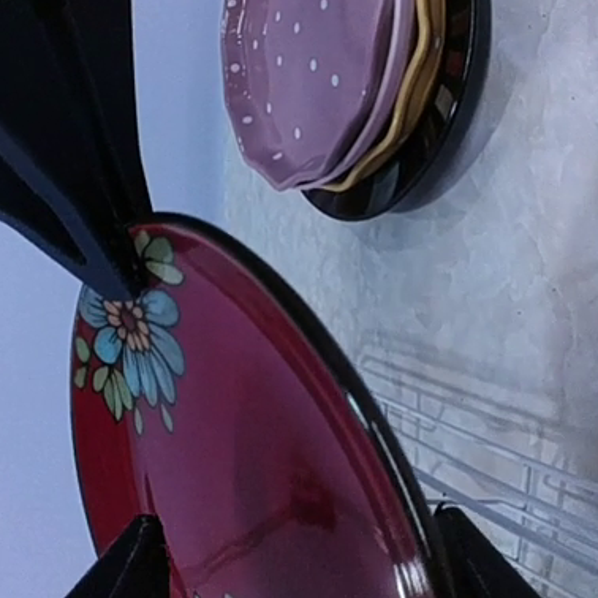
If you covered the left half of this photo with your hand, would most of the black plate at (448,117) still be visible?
Yes
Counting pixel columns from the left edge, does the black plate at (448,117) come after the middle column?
Yes
